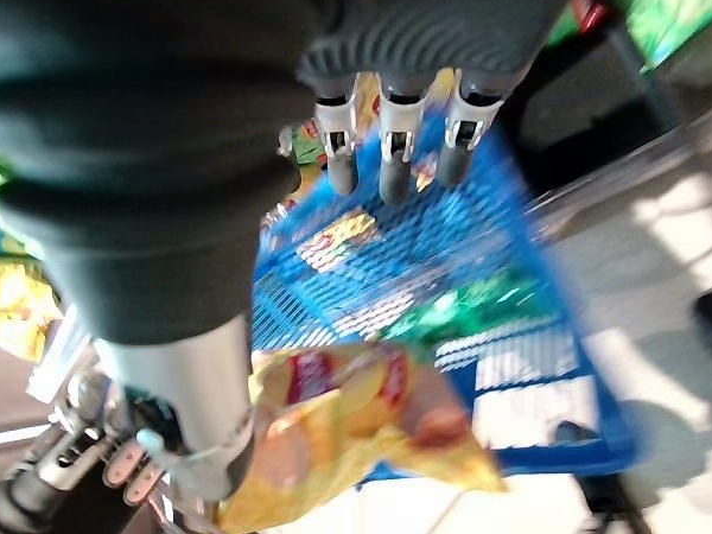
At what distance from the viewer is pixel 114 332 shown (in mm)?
77

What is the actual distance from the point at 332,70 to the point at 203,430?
0.356 feet

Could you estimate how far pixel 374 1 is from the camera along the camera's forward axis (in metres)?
0.06

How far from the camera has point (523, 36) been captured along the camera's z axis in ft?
0.26

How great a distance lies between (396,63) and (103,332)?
83 mm

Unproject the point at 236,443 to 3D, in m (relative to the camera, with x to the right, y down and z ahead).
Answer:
(-0.042, 0.062, 0.128)

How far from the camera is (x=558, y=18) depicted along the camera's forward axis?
0.263 ft

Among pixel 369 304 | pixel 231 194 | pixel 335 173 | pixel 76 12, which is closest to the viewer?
pixel 76 12

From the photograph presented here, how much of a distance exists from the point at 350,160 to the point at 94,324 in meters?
0.15

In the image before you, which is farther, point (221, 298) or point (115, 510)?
point (115, 510)

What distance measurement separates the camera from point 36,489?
20.3 cm

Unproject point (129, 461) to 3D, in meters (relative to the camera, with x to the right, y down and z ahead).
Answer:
(-0.140, 0.120, 0.223)

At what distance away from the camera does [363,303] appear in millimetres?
548

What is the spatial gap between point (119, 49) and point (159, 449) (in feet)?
0.39

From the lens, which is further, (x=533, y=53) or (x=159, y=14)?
(x=533, y=53)

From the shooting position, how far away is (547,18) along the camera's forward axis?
3.05 inches

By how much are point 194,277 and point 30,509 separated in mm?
244

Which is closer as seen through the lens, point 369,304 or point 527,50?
point 527,50

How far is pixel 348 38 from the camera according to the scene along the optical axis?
2.79 inches

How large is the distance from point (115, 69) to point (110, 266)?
0.04 m

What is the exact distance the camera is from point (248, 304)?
9.1cm

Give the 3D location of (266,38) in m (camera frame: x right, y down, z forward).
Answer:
(-0.013, -0.032, 0.053)

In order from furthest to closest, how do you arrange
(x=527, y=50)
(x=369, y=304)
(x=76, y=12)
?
(x=369, y=304) → (x=527, y=50) → (x=76, y=12)
